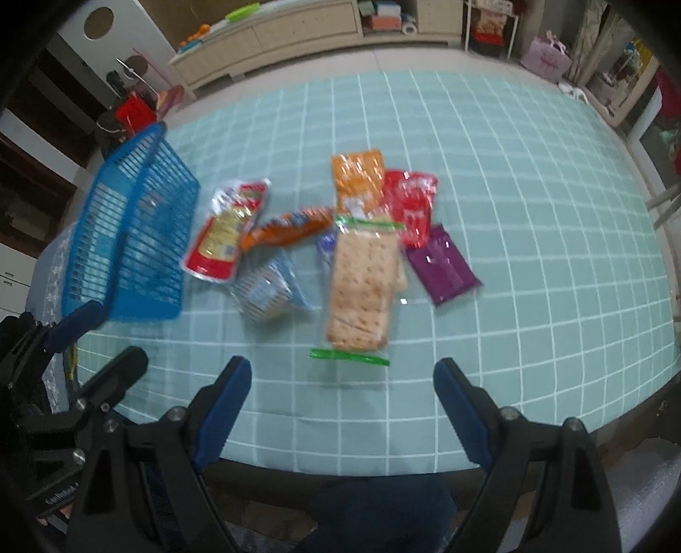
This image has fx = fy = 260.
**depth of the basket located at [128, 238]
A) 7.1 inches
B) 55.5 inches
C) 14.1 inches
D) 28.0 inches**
A)

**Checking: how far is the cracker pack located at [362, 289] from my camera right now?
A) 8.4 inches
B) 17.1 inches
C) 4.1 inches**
A)

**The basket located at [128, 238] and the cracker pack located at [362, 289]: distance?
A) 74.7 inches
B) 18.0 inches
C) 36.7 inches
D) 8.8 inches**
D)

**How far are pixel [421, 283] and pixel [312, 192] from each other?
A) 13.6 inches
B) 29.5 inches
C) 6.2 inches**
C)

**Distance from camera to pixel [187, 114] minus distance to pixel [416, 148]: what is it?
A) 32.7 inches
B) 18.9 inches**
A)

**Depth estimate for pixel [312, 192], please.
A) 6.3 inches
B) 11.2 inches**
B)

